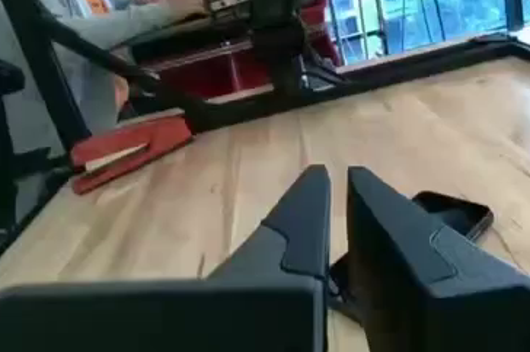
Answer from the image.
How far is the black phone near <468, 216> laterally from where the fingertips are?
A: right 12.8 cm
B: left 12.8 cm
A
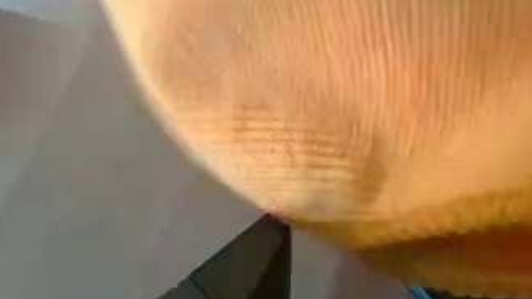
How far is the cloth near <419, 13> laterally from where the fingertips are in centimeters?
Right 0.4 cm
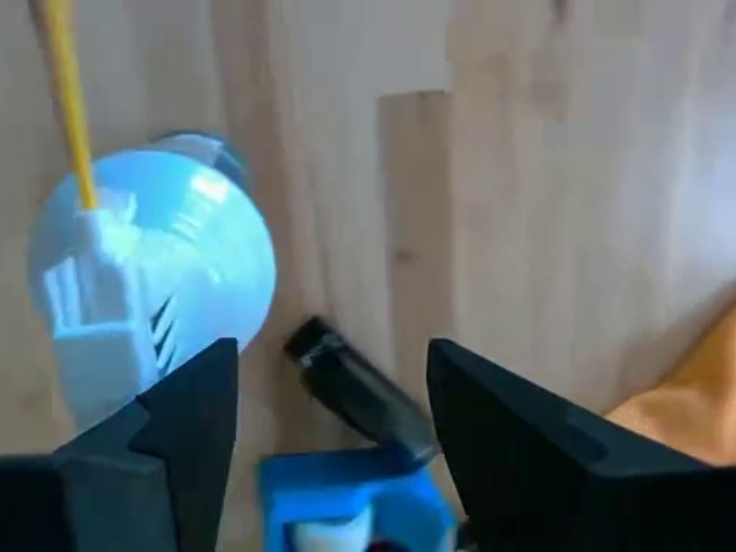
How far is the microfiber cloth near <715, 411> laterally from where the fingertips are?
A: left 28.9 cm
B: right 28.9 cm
B
